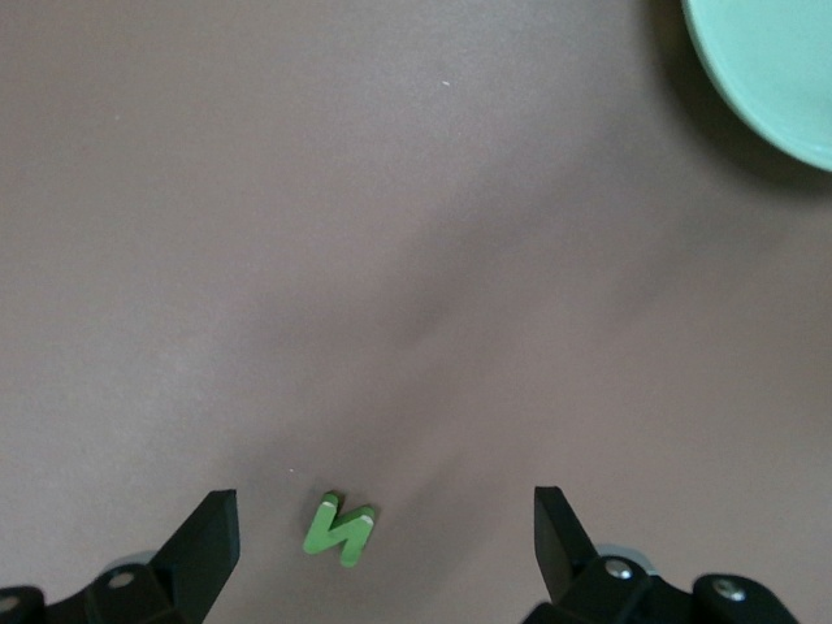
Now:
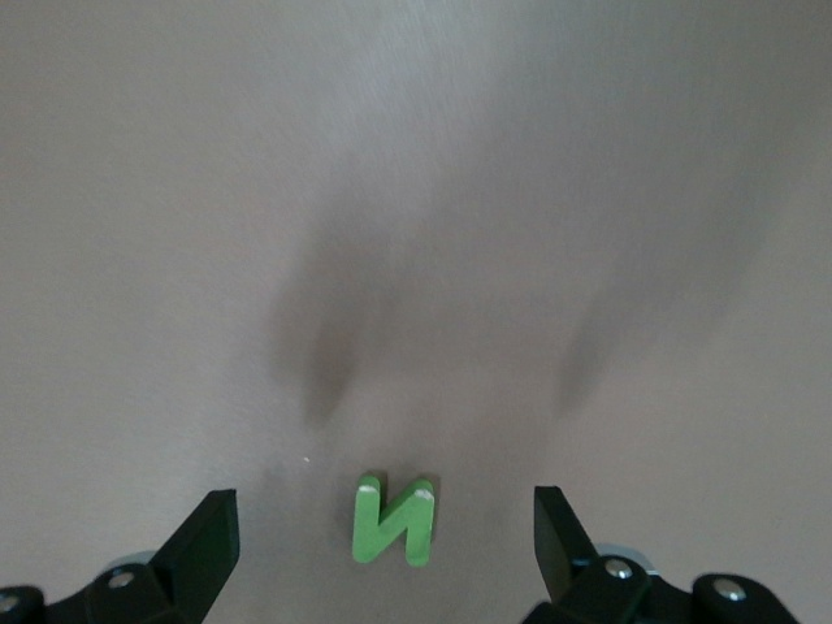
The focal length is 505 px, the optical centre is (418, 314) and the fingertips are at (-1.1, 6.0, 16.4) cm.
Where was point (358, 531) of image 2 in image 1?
[312, 531]
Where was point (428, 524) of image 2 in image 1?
[363, 540]
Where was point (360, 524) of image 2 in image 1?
[315, 528]
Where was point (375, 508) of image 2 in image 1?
[329, 518]
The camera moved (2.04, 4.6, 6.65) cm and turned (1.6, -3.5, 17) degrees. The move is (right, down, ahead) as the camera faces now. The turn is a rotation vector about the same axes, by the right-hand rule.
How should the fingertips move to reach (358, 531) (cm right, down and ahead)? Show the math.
In image 1: (312, 531)
Lens distortion: small
Without the rotation = (312, 531) rotated by (-1.6, 3.5, -17) degrees = (412, 563)
Parallax in x = 412 - 358 = 54 px
Pixels from centre = 412 - 418 = -6 px
Depth = (focal length * move right - pixels from centre * move ahead) / parallax = (505 * 2.04 - (-6) * 6.65) / 54 = (1030.2 - (-39.9)) / 54 = 1070.1 / 54 = 19.8 cm
Right of the camera = (x - centre x) * depth / focal length = (358 - 418) * 19.8 / 505 = -2.4 cm
Down from the camera = (y - centre y) * depth / focal length = (531 - 314) * 19.8 / 505 = 8.5 cm
From the fingertips = (right, down, depth) - fingertips = (-2.4, 8.5, 19.8) - (-1.1, 6.0, 16.4) = (-1.3, 2.5, 3.4) cm
Between the fingers? no
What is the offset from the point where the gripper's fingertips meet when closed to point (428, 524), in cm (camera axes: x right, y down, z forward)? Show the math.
In image 1: (363, 540)
Lens distortion: small
Without the rotation = (363, 540) rotated by (-1.6, 3.5, -17) degrees = (464, 559)
Parallax in x = 464 - 428 = 36 px
Pixels from centre = 464 - 418 = 46 px
Depth = (focal length * move right - pixels from centre * move ahead) / parallax = (505 * 2.04 - 46 * 6.65) / 36 = (1030.2 - 305.9) / 36 = 724.3 / 36 = 20.1 cm
Right of the camera = (x - centre x) * depth / focal length = (428 - 418) * 20.1 / 505 = 0.4 cm
Down from the camera = (y - centre y) * depth / focal length = (524 - 314) * 20.1 / 505 = 8.4 cm
From the fingertips = (right, down, depth) - fingertips = (0.4, 8.4, 20.1) - (-1.1, 6.0, 16.4) = (1.5, 2.4, 3.7) cm
Between the fingers? no
